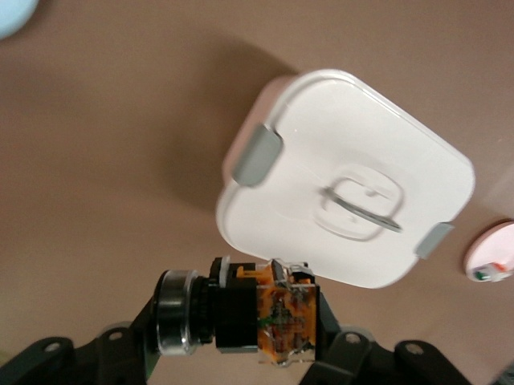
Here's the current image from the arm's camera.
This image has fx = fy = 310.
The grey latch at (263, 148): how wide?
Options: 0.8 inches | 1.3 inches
1.3 inches
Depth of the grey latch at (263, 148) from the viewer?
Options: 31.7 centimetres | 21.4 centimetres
31.7 centimetres
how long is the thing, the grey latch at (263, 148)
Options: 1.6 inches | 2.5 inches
2.5 inches
